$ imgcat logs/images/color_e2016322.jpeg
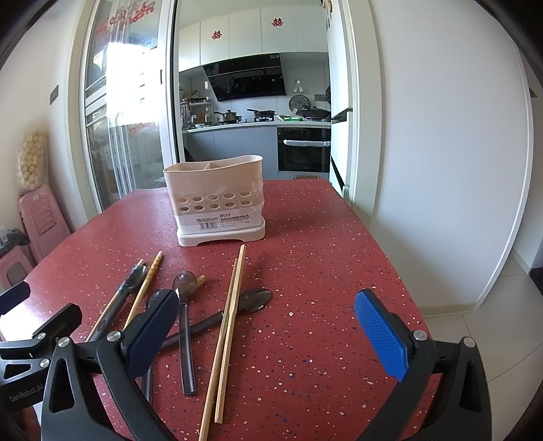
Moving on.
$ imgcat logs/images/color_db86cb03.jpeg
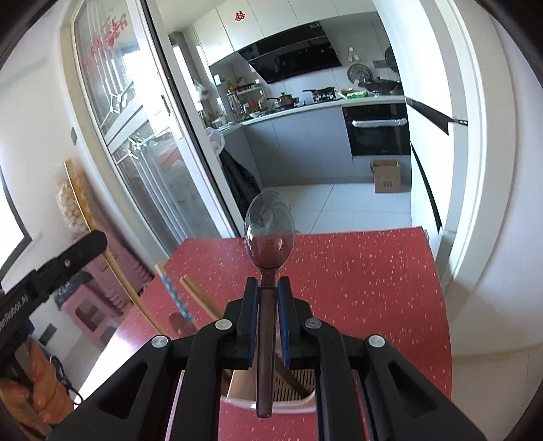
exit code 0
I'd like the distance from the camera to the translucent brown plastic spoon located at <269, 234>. 12.1 centimeters
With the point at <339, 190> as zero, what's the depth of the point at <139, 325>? -133.0 centimeters
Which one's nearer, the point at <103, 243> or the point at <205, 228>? the point at <103, 243>
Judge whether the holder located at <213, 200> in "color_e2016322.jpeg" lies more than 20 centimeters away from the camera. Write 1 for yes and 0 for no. 1
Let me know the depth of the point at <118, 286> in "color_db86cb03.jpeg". 119.6 centimeters
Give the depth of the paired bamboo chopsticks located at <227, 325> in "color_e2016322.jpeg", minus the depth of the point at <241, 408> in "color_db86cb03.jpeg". -4.2 centimeters
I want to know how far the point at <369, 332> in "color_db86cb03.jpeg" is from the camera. 27.3 centimeters
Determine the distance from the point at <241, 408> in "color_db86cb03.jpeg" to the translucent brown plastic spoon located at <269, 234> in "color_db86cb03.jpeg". 29.1 centimeters
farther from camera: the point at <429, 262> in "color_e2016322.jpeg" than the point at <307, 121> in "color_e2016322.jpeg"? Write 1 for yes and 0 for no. 0
